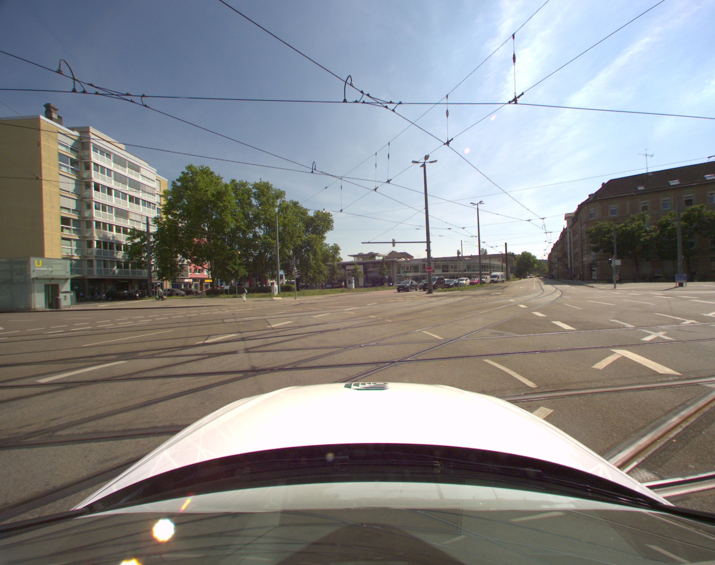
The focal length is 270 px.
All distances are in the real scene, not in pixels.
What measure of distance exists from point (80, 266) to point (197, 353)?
1836 inches

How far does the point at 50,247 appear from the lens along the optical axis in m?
33.3

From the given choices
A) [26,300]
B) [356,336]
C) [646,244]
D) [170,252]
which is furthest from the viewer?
[646,244]

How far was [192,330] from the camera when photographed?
31.8 feet

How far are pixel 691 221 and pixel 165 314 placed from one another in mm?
66671

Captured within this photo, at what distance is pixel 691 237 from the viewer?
40.6 metres

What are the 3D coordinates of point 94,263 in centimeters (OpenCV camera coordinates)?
(-3746, -242, 3735)

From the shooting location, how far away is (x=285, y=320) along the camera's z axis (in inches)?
449

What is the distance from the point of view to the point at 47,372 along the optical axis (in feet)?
17.2

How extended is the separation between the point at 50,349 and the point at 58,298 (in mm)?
23292

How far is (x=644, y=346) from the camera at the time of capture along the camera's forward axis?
220 inches

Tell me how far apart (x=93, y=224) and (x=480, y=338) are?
170 ft

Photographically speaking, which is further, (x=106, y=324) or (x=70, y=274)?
(x=70, y=274)

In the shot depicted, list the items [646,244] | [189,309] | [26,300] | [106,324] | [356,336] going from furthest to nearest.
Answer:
[646,244]
[26,300]
[189,309]
[106,324]
[356,336]

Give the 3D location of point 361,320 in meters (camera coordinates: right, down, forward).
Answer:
(-0.03, 1.57, 10.71)

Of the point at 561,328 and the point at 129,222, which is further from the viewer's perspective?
the point at 129,222

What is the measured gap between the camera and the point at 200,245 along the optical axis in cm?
4844

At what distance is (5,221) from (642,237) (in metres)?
87.5

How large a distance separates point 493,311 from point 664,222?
48753 mm

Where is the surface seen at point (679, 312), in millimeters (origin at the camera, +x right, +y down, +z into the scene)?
(11487, 1140, 9704)

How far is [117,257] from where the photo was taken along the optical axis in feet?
133

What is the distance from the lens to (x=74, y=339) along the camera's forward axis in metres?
9.15

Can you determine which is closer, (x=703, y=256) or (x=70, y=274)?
(x=70, y=274)
